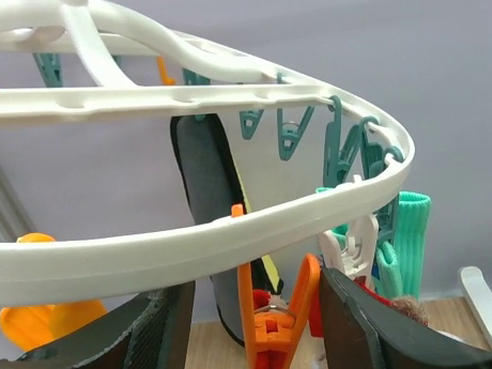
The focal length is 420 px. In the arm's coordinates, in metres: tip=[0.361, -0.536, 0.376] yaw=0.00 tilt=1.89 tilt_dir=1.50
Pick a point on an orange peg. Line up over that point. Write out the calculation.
Orange peg: pixel (275, 313)
Where the gripper would land: (255, 277)
Error right in the picture ≈ 0.003 m
Error up in the picture ≈ 0.000 m
Picture right, in the arm's axes = (cos(yaw), sin(yaw)) = (cos(0.00), sin(0.00)) = (1.000, 0.000)
Picture up, in the arm's axes = (-sin(yaw), cos(yaw)) = (0.000, 1.000)
Move = error right × picture right + error up × picture up = 0.003 × (1.000, 0.000) + 0.000 × (0.000, 1.000) = (0.003, 0.000) m
Goal = tip + move = (0.361, -0.536) + (0.003, 0.000) = (0.364, -0.536) m
Length of the move = √(0.003² + 0.000²) = 0.003 m
Lined up already (within 0.02 m)? 0.003 < 0.02, so yes
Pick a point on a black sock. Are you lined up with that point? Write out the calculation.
Black sock: pixel (205, 191)
Where the gripper would land: (255, 277)
Error right in the picture ≈ -0.082 m
Error up in the picture ≈ 0.295 m
Picture right, in the arm's axes = (cos(yaw), sin(yaw)) = (cos(0.00), sin(0.00)) = (1.000, 0.000)
Picture up, in the arm's axes = (-sin(yaw), cos(yaw)) = (0.000, 1.000)
Move = error right × picture right + error up × picture up = -0.082 × (1.000, 0.000) + 0.295 × (0.000, 1.000) = (-0.082, 0.295) m
Goal = tip + move = (0.361, -0.536) + (-0.082, 0.295) = (0.279, -0.241) m
Length of the move = √((-0.082)² + 0.295²) = 0.306 m
Lined up (within 0.02 m)? 0.306 ≥ 0.02, so no
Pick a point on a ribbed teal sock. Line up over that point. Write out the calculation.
Ribbed teal sock: pixel (409, 235)
Where the gripper would land: (255, 277)
Error right in the picture ≈ 0.094 m
Error up in the picture ≈ 0.145 m
Picture right, in the arm's axes = (cos(yaw), sin(yaw)) = (cos(0.00), sin(0.00)) = (1.000, 0.000)
Picture up, in the arm's axes = (-sin(yaw), cos(yaw)) = (0.000, 1.000)
Move = error right × picture right + error up × picture up = 0.094 × (1.000, 0.000) + 0.145 × (0.000, 1.000) = (0.094, 0.145) m
Goal = tip + move = (0.361, -0.536) + (0.094, 0.145) = (0.455, -0.391) m
Length of the move = √(0.094² + 0.145²) = 0.173 m
Lined up already (within 0.02 m)? 0.173 ≥ 0.02, so no
